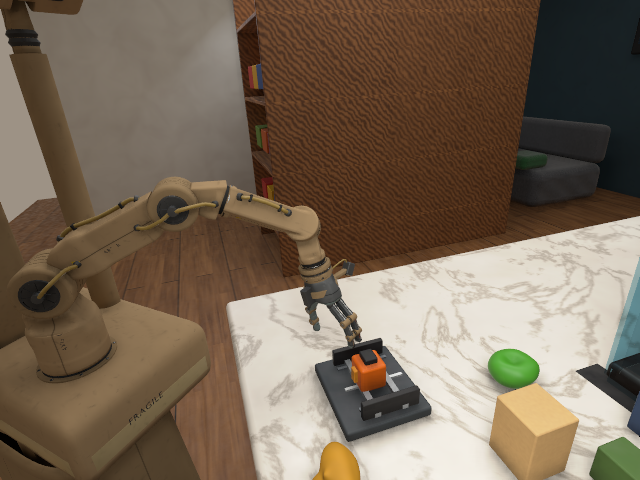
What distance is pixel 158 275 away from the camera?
131.55 inches

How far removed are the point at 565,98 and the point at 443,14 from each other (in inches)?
134.14

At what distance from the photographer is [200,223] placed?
450.8 centimetres

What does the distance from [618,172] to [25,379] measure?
5.893 m

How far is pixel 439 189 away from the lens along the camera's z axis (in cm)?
334.5

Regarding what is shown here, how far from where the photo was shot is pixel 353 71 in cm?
274.6

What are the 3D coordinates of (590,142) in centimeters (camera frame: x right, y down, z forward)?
(310.5, -111.9, 439.5)

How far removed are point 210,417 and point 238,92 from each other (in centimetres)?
384.4

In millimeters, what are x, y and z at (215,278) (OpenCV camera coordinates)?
(-883, 325, 3235)

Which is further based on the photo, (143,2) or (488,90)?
(143,2)

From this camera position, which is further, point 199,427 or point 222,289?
point 222,289

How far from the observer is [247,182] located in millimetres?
5066

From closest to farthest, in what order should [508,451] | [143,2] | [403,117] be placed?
[508,451] < [403,117] < [143,2]

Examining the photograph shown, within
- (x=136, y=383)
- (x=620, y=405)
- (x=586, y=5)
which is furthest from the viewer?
(x=586, y=5)

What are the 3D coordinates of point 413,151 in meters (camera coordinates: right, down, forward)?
(0.764, -0.723, 3.130)

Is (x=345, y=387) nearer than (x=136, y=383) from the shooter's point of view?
No

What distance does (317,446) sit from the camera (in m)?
0.626

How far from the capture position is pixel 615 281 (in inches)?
40.93

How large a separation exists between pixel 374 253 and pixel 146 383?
2843 mm

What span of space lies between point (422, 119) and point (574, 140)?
8.882 ft

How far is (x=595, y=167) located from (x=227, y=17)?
178.83 inches

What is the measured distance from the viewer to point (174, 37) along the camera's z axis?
13.878ft

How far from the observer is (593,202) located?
14.618 ft
